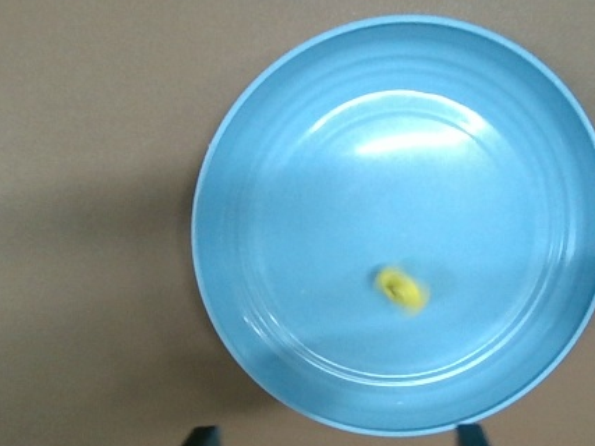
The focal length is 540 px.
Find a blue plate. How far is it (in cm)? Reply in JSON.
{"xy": [408, 145], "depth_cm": 26.0}
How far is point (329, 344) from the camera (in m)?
0.27
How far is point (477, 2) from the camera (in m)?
0.25
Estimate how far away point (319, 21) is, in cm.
24.9
